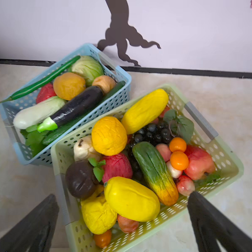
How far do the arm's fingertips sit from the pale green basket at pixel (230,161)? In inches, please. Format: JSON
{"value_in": 9.0}
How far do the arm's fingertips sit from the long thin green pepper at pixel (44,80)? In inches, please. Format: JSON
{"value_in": 15.1}
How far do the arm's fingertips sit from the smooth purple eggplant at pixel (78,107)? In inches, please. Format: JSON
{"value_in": 9.7}
